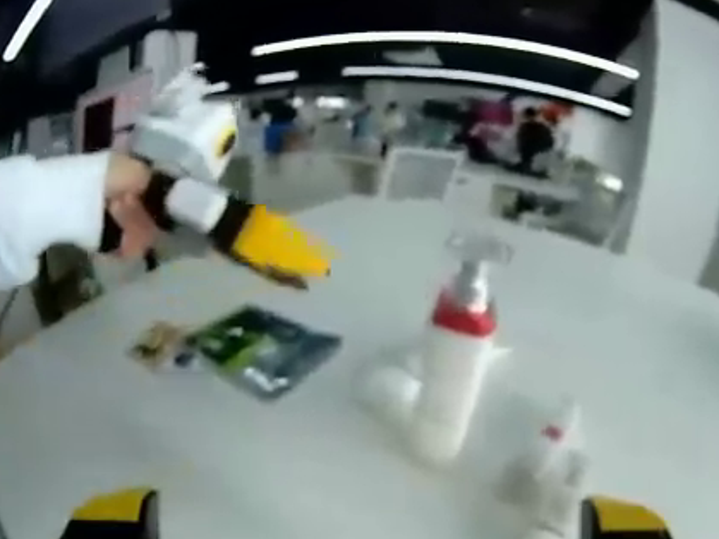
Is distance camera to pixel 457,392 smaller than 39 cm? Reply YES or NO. YES.
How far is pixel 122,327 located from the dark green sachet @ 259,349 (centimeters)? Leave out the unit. 21.3
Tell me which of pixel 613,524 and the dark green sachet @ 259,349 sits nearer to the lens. pixel 613,524
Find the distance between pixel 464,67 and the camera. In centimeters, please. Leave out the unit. 326.7
